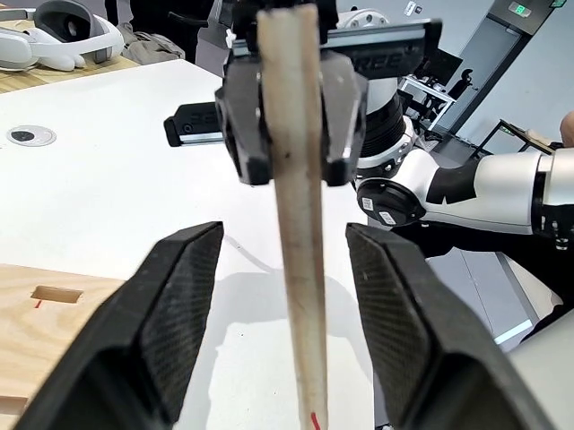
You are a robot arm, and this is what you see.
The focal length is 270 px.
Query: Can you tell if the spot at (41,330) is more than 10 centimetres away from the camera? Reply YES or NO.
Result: YES.
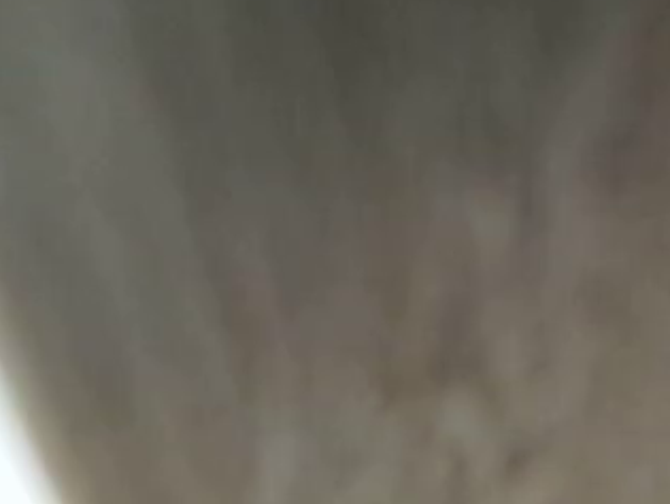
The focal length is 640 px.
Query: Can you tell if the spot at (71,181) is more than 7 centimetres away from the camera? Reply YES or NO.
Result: NO.
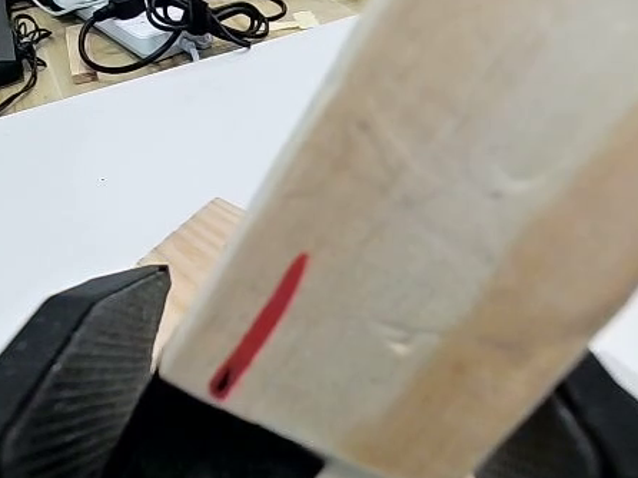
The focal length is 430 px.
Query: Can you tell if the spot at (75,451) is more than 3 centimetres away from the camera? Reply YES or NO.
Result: YES.
